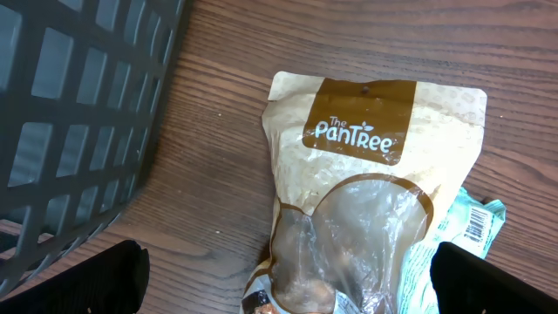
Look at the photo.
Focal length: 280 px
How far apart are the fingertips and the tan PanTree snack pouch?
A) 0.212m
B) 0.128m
B) 0.128m
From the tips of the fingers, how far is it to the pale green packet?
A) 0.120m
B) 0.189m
B) 0.189m
